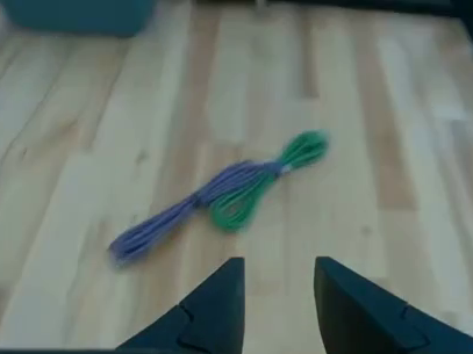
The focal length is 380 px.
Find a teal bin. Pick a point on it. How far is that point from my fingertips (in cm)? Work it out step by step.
Where the fingertips would meet: pixel (282, 277), depth ≈ 11.0 cm
Teal bin: pixel (94, 16), depth ≈ 48.4 cm
Forward = object depth − fingertip depth = 48.4 − 11.0 = 37.4 cm
Right of the fingertips ≈ -20.9 cm
Down from the fingertips ≈ -27.2 cm
Distance = √(forward² + right² + down²) = √(37.4² + (-20.9)² + (-27.2)²) = 50.7 cm
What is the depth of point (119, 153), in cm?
39.5
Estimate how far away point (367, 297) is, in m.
0.078
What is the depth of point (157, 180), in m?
0.379
